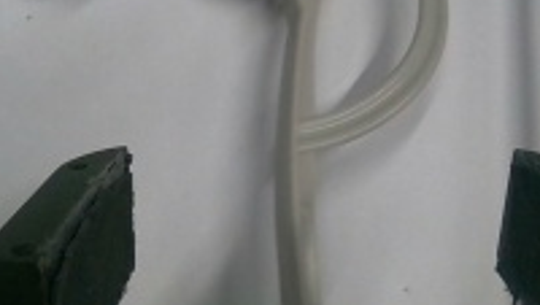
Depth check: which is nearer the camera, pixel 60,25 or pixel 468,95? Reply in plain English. Closer: pixel 60,25
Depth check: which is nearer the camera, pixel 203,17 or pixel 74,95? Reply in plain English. Closer: pixel 74,95
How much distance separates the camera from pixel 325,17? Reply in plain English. Its depth is about 0.201 m.
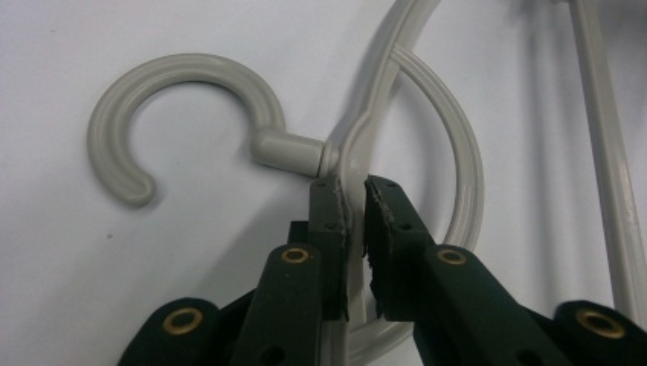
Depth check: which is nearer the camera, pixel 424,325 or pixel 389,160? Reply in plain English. Closer: pixel 424,325
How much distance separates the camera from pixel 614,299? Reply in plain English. Its depth is about 0.114 m.
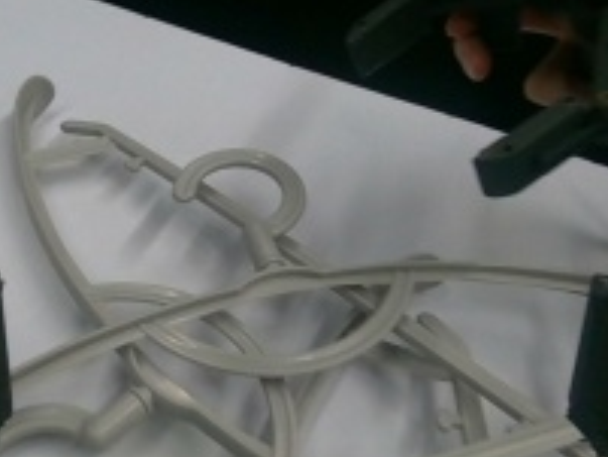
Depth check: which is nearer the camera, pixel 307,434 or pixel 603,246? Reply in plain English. Closer: pixel 307,434
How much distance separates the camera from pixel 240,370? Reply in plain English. Its depth is about 0.257 m.
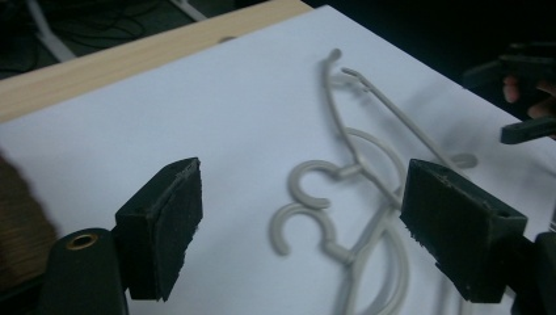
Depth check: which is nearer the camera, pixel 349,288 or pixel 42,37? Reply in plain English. Closer: pixel 349,288
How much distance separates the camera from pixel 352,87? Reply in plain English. Its depth is about 0.452 m.
